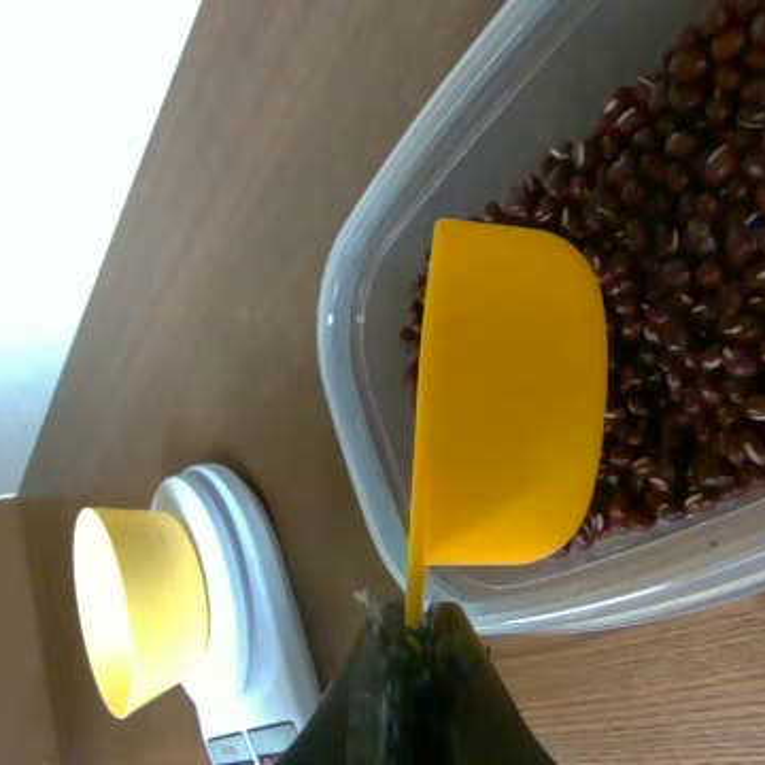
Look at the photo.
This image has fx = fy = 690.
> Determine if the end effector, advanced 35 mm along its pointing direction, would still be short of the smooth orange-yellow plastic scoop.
No.
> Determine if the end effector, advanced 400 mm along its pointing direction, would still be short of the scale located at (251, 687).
No.
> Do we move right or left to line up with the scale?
Left.
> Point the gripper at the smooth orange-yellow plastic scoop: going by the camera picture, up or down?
Up.
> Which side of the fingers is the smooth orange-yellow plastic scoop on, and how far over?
12 mm right.
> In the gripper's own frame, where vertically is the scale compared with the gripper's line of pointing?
243 mm down.
